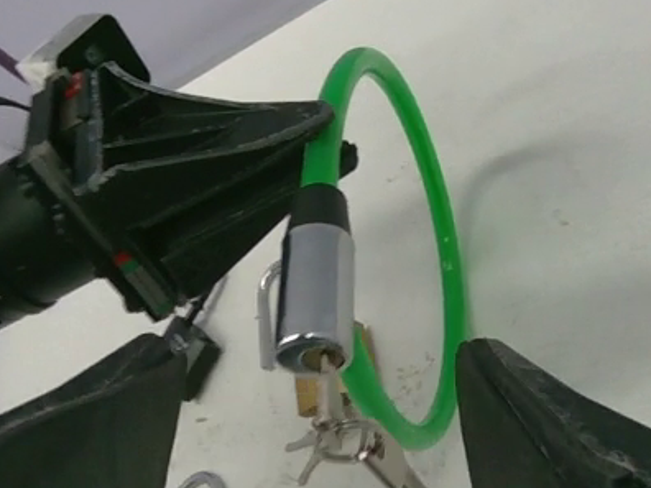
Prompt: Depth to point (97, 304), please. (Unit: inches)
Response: Roughly 27.8 in from the viewpoint.

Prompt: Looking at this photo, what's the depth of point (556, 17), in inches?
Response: 17.7 in or so.

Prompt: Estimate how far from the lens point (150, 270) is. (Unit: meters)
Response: 0.252 m, roughly.

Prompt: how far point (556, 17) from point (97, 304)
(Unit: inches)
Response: approx 19.4 in

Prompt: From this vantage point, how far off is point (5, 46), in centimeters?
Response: About 76.8 cm from the camera.

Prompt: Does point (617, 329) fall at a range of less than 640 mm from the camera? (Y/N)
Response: Y

